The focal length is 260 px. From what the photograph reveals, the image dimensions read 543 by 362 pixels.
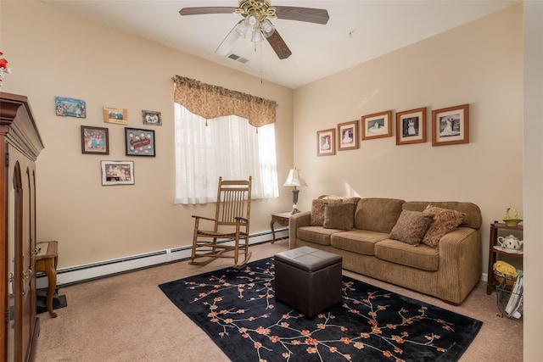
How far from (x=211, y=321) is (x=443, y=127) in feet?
10.5

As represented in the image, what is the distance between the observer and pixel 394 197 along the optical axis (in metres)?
3.54

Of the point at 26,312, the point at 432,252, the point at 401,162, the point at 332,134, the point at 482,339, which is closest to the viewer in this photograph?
the point at 26,312

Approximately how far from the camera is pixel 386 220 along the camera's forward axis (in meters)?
3.26

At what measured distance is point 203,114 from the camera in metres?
3.73

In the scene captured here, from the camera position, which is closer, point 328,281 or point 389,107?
point 328,281

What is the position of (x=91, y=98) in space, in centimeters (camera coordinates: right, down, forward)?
(-201, -92, 289)

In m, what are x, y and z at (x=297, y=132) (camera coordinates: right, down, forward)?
(0.49, -0.92, 4.94)

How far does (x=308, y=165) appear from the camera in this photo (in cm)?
474

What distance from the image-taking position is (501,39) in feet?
8.74

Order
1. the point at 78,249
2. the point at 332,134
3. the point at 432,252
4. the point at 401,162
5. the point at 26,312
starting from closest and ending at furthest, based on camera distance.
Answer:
the point at 26,312 < the point at 432,252 < the point at 78,249 < the point at 401,162 < the point at 332,134

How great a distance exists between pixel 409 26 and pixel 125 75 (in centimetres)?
337

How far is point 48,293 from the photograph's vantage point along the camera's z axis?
6.89 feet

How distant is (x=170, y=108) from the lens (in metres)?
3.47

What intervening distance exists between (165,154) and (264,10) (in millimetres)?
2213

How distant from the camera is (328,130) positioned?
4.33 meters

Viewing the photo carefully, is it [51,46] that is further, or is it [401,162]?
[401,162]

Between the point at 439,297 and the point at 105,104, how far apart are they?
397 centimetres

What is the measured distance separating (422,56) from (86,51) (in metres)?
3.94

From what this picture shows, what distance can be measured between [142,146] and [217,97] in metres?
1.32

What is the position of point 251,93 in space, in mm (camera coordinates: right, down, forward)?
(-335, -1470, 4363)

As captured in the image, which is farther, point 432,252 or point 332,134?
point 332,134

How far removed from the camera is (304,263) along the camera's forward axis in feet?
6.92
